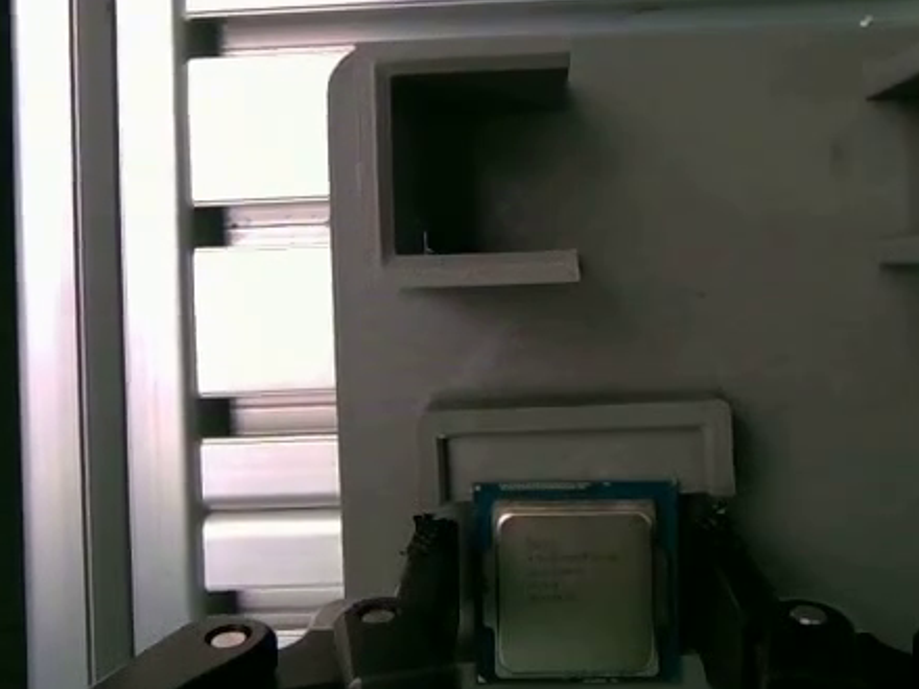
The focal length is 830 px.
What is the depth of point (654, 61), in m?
0.165
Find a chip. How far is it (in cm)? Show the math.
Location: (577, 554)
Endpoints: (483, 581), (669, 581)
Span in the image = 669 - 483 = 186 px
Physical span ≈ 3.4 cm
Depth = focal length · physical span / span in the image = 830 · 3.4 / 186 = 15.2 cm
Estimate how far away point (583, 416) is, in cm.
15.4
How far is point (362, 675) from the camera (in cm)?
9.1
